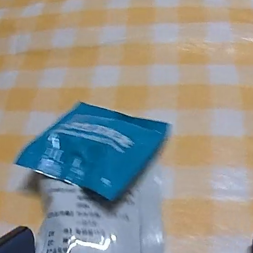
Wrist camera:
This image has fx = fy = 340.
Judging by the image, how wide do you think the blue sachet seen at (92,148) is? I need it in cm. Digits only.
5.9
